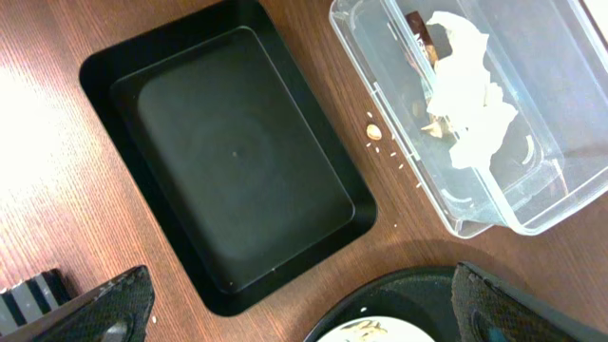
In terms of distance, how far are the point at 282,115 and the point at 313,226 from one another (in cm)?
12.7

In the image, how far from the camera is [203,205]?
0.318m

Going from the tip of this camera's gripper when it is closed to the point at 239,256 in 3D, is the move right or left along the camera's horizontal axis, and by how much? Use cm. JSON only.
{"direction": "left", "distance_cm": 6.6}

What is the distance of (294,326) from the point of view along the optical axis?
322 mm

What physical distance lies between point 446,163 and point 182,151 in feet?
0.977

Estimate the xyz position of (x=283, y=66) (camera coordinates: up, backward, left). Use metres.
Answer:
(0.115, -0.339, 0.024)

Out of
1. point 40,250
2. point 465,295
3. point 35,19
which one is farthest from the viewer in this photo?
point 35,19

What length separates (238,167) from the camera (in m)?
0.329

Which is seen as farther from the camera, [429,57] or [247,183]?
[429,57]

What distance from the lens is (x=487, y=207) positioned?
0.980ft

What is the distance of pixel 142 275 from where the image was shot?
0.294 ft

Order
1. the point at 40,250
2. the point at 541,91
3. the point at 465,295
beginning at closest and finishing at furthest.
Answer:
the point at 465,295 → the point at 40,250 → the point at 541,91

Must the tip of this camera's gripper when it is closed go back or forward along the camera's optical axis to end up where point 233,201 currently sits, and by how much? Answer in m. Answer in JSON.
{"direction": "forward", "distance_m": 0.228}

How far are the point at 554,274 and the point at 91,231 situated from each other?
539mm

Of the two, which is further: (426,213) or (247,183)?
(426,213)

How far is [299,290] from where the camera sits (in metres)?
0.327

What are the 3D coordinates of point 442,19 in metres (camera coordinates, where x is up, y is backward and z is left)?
(0.187, -0.376, -0.169)

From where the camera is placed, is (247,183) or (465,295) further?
(247,183)

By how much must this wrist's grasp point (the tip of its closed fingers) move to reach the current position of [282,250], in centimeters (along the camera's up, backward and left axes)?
(-5.0, -23.2, 2.3)

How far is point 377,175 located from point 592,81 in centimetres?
24.3

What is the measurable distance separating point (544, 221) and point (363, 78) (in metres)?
0.233

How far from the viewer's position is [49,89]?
0.304m

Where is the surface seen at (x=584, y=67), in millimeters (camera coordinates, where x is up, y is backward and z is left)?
(110, -323, -296)

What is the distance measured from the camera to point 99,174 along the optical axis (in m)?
0.303

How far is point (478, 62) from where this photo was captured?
0.358m

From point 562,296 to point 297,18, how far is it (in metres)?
0.480

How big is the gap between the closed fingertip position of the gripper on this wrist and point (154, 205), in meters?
0.242
